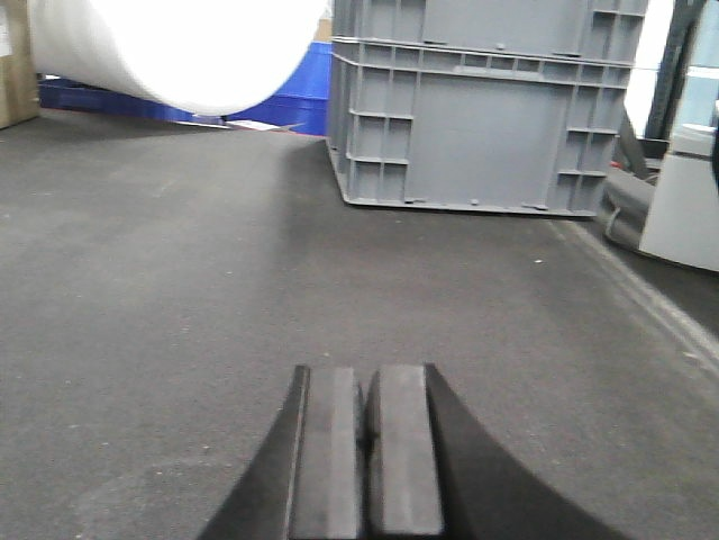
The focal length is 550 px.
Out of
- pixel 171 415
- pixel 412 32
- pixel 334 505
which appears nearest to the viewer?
pixel 334 505

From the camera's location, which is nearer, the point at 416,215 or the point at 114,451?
the point at 114,451

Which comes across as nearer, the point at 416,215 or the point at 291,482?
the point at 291,482

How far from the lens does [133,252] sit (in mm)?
599

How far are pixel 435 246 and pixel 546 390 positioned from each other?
11.76 inches

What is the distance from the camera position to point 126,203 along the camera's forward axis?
0.753 m

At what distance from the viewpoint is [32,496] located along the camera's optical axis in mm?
293

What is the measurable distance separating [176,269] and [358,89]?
1.187 feet

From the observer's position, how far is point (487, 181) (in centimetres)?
82.5

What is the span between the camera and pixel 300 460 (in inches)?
3.18

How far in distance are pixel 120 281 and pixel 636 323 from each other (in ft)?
1.644

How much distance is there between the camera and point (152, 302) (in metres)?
0.500

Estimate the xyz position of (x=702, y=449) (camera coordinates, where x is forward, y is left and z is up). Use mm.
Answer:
(376, -231, -134)

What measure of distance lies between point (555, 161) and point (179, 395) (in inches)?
25.34

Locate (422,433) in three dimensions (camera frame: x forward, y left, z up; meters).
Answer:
(0.087, -0.010, -0.029)

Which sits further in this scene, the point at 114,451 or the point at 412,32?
the point at 412,32

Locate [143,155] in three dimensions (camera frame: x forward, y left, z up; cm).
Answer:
(101.0, 38.9, 17.2)

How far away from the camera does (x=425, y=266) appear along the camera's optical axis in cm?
64.1

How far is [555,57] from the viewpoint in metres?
0.763

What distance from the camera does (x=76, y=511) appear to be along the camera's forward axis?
287 mm

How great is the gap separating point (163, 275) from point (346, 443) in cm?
51.1

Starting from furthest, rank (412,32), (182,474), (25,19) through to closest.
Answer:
(25,19), (412,32), (182,474)

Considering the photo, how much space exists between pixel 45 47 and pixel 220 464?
3.970 feet
